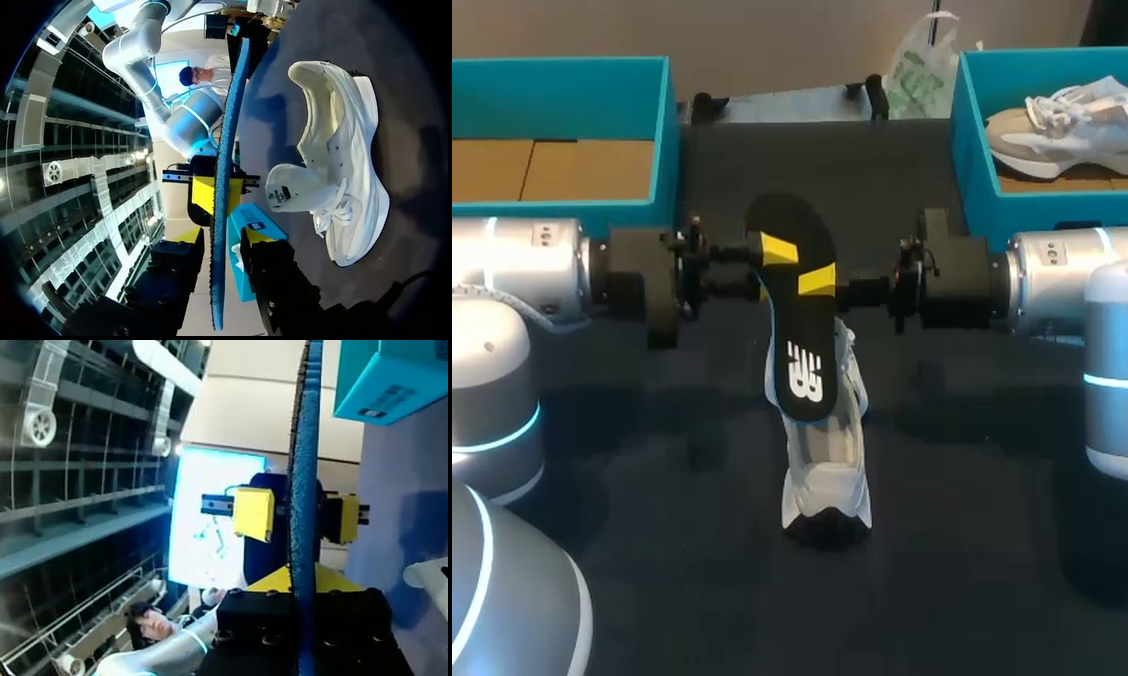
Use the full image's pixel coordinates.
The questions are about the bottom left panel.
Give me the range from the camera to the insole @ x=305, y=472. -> 0.08 metres, roughly.
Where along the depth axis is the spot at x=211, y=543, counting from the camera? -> Close to 1.91 metres.
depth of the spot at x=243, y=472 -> Maybe 1.80 metres.
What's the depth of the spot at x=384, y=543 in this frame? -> Looks like 0.50 metres.
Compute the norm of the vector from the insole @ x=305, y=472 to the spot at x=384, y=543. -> The distance is about 0.54 metres.
